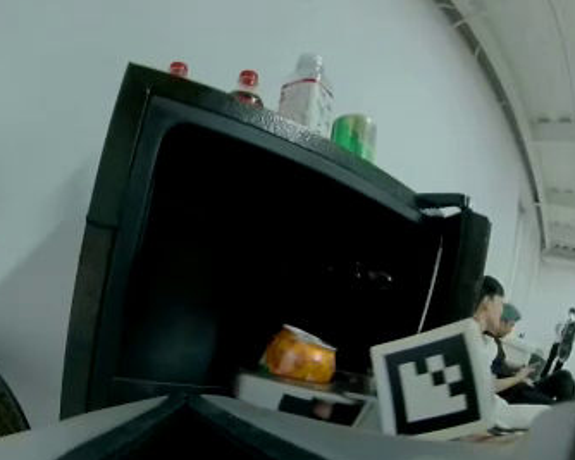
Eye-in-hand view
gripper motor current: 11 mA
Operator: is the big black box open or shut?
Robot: it's open
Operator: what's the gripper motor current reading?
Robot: the gripper motor current is 11 mA.
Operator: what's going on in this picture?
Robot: an open black box-like appliance stands by a white wall with drinks on top, an orange can and a black and white marker sit in front of it, and people are sitting in the background.
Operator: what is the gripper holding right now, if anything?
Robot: nothing that i can see
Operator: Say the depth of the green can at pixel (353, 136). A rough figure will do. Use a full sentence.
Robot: By my estimate, the green can at pixel (353, 136) is 37 cm from the camera.
